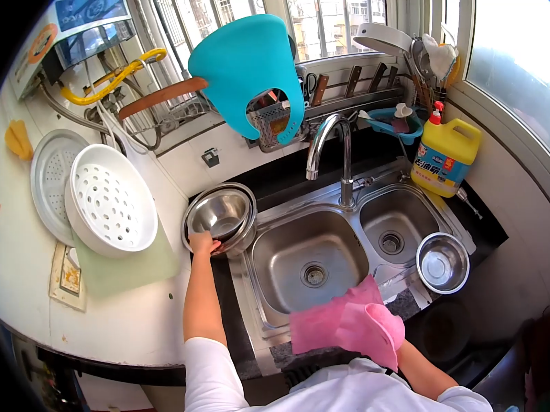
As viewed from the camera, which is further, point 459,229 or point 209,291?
point 459,229

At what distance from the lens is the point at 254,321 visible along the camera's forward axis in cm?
54.4

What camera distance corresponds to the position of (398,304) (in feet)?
1.54

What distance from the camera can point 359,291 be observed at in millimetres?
525

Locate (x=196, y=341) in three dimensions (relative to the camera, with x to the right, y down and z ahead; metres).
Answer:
(-0.132, 0.214, 0.271)

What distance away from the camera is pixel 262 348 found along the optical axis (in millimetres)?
495

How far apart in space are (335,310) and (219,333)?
0.33 m

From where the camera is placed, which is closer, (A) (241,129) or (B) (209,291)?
(B) (209,291)

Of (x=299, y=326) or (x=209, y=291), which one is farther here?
(x=299, y=326)

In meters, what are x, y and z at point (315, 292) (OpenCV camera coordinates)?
(0.147, 0.330, 0.744)

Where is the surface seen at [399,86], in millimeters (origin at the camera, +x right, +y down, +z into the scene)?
(487, -495, 650)

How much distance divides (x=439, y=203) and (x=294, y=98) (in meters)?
0.61

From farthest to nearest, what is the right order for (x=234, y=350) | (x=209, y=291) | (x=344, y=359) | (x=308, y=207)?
(x=308, y=207) > (x=234, y=350) > (x=344, y=359) > (x=209, y=291)

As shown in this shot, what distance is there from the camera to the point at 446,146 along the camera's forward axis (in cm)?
47.4

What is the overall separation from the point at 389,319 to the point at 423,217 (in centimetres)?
49.0

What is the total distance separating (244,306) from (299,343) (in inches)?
7.64

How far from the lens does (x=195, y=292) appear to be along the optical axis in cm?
37.4

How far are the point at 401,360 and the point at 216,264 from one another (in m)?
0.68

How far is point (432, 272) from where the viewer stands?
1.594 ft

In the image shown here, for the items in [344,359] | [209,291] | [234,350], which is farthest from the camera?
[234,350]

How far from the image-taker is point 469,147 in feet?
1.43

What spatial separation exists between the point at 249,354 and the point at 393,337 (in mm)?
393

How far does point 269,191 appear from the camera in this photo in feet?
2.64
